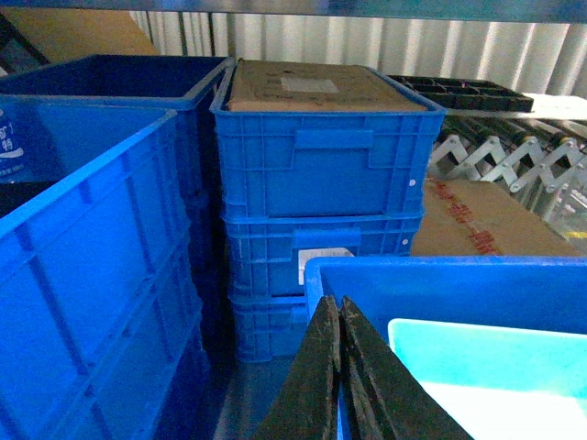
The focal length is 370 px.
1. How much further from the camera does the surface at (88, 321) appear to be than the surface at (27, 290), in centimeters?
6.7 cm
2. is the surface at (402, 231) more distant from the lens than the surface at (160, 52)
Reply YES or NO.
NO
3. Could you figure out which of the surface at (266, 359) and the surface at (40, 332) is farther away?
the surface at (266, 359)
4. Distance of the surface at (5, 289) from the lens, in centimeters?
21.9 cm
